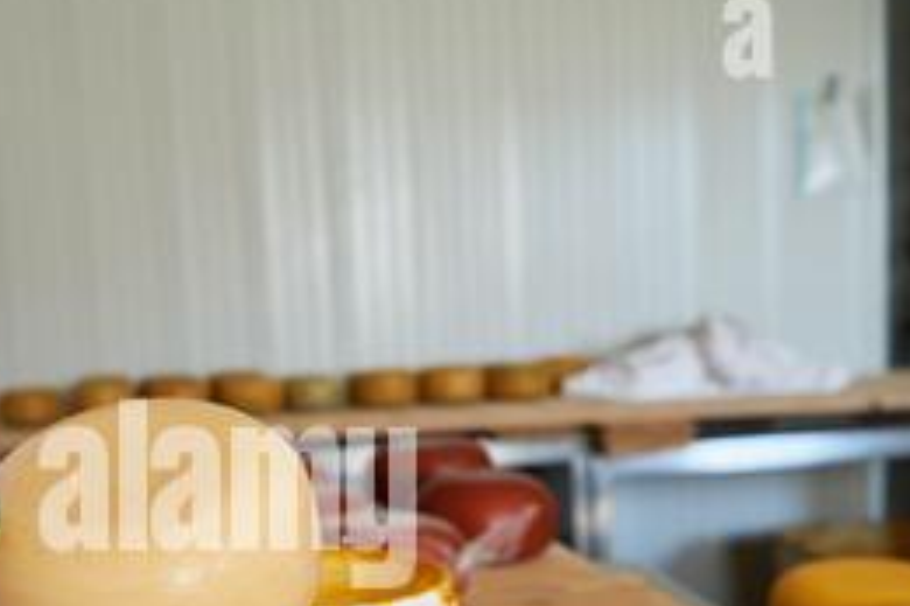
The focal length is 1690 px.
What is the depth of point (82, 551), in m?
1.08
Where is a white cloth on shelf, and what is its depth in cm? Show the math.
Position in the image: (705, 369)
Edges: (565, 383), (845, 369)
Size in pixels = sqrt((845 - 565)**2 + (383 - 369)**2) = 280 px
Real size ~ 59.5 cm
Distance = focal length * real size / size in pixels = 1690 * 59.5 / 280 = 359.1 cm
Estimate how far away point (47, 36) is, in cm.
398.8
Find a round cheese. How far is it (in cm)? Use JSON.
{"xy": [848, 604], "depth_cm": 170.2}
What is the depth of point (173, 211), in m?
4.06
